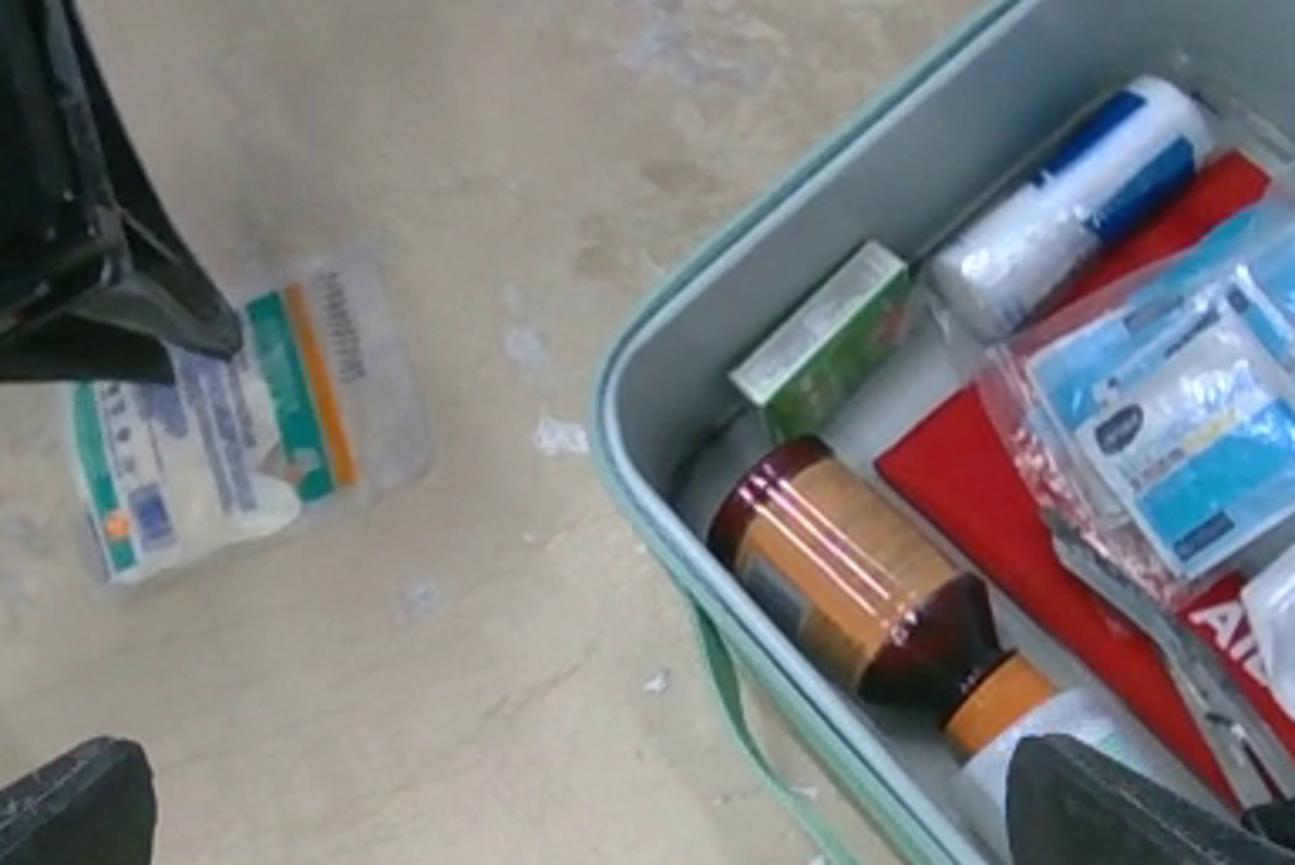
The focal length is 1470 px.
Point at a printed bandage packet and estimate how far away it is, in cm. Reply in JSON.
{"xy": [284, 435], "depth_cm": 49.7}
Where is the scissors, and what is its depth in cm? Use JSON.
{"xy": [1263, 775], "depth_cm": 35.3}
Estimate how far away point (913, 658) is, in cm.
37.2
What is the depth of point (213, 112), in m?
0.544
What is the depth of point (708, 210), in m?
0.477
